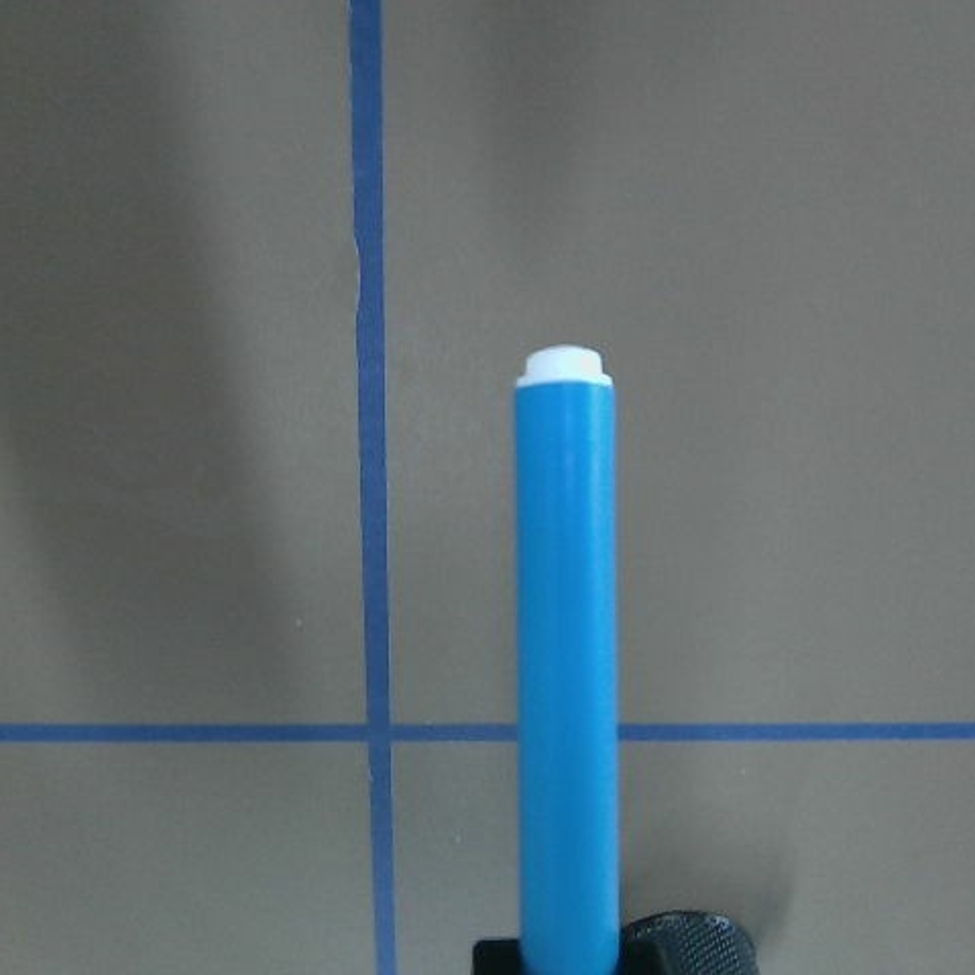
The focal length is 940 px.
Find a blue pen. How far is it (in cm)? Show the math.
Location: (562, 389)
Edge pixels: (520, 661), (613, 660)
Apparent size = √((613 - 520)² + (661 - 660)²) = 93 px
Real size ≈ 1.3 cm
Depth = focal length · real size / apparent size = 940 · 1.3 / 93 = 13.1 cm
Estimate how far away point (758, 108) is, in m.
0.30
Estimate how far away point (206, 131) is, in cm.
30.0
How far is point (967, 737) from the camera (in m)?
0.42
